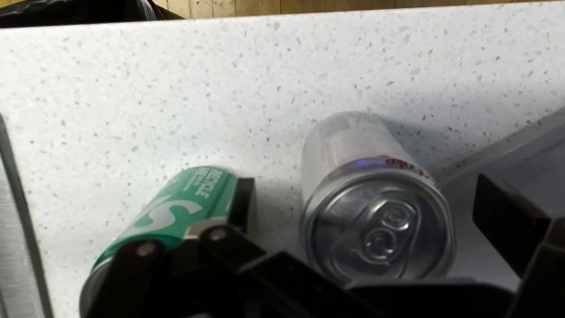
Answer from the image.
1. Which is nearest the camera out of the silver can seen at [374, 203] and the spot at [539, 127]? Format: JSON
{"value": "silver can seen at [374, 203]"}
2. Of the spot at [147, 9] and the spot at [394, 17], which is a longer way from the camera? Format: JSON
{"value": "spot at [147, 9]"}
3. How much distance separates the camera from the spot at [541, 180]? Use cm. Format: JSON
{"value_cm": 24.2}
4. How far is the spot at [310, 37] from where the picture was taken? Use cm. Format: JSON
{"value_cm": 22.5}
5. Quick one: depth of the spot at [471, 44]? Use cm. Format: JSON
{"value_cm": 22.3}
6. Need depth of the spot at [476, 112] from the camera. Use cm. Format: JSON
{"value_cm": 23.3}
